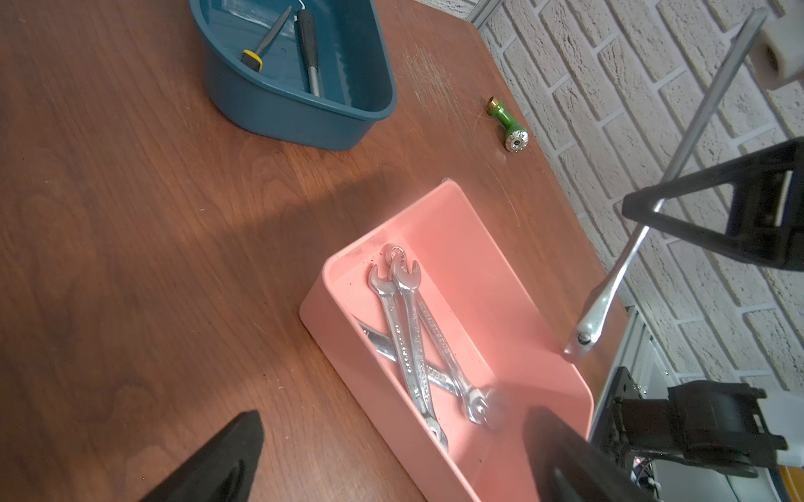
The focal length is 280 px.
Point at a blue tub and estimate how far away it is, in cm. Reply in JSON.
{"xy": [266, 101], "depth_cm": 21.3}
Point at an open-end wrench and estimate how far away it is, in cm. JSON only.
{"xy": [383, 288], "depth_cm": 26.1}
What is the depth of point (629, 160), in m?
0.579
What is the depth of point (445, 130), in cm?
41.9
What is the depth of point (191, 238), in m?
0.193
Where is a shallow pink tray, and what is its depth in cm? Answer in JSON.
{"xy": [503, 344], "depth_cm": 28.7}
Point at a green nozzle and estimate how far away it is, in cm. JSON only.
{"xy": [515, 131], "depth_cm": 51.3}
